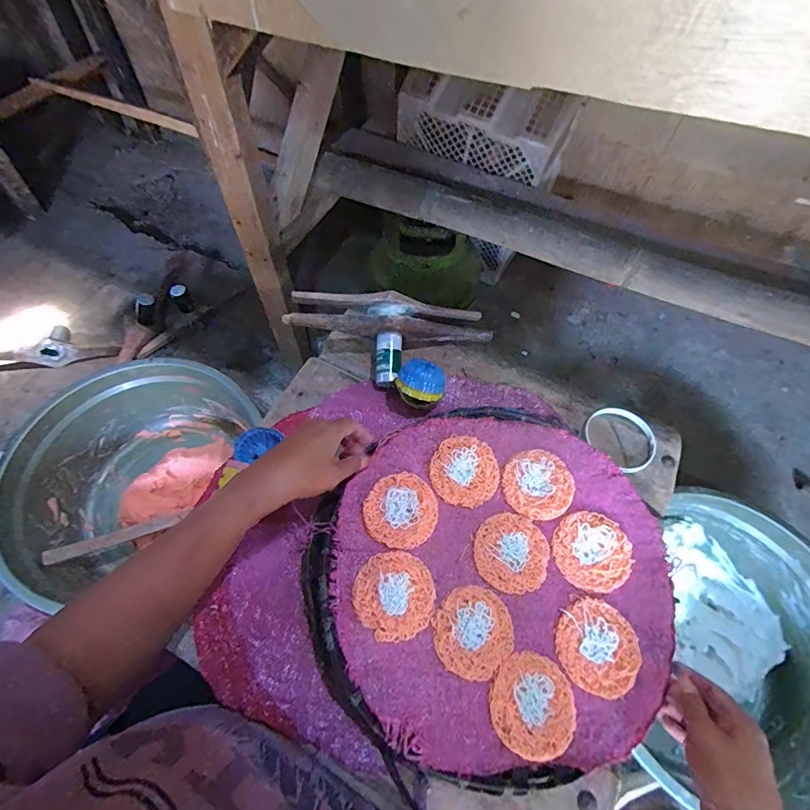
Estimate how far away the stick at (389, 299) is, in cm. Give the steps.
Edges: (291, 294), (480, 312)
Real span ≈ 26.3 cm
Span in the image = √((480 − 291)² + (312 − 294)²) = 190 px
Focal length ≈ 430 px
Distance from the camera = focal length × real span ÷ span in the image = 430 × 26.3 ÷ 190 = 59.5 cm
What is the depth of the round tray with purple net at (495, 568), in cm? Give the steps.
Edges: (490, 407), (490, 794)
Real span ≈ 40.4 cm
Span in the image = 794 − 407 = 387 px
Distance from the camera = focal length × real span ÷ span in the image = 430 × 40.4 ÷ 387 = 44.9 cm
